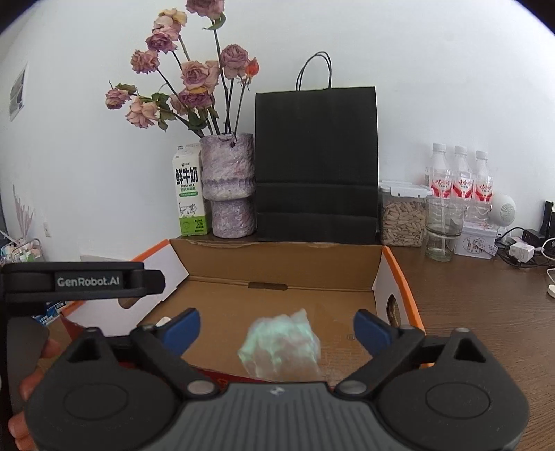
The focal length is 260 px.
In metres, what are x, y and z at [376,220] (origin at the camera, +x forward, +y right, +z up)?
(0.492, 0.198, 0.061)

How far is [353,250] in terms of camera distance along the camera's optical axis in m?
0.34

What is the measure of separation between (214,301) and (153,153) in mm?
595

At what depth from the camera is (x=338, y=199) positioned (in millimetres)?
502

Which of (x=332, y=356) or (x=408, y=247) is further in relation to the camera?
(x=408, y=247)

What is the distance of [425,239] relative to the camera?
507 mm

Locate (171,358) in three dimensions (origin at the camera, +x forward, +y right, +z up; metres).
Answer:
(0.068, -0.032, -0.032)

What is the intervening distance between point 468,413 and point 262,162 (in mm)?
537

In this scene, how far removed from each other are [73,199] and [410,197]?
128.5 cm

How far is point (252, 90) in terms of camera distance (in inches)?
21.92

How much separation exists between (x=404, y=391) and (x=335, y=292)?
0.31 meters

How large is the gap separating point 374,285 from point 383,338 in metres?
0.26

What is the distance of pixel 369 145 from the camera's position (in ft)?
1.44

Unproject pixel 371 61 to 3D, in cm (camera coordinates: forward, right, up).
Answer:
(46.0, 22.0, 44.6)

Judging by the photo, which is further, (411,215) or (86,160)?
(86,160)

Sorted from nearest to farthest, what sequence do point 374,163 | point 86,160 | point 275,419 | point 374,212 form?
point 275,419 < point 374,163 < point 374,212 < point 86,160

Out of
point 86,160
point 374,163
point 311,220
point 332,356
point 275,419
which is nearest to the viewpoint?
point 275,419

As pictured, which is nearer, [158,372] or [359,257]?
[158,372]

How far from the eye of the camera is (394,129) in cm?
51.1

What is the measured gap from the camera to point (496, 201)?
1.479 ft

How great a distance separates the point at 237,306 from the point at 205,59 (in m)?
0.65

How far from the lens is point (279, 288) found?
37.4 cm

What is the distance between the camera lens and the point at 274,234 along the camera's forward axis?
1.846ft
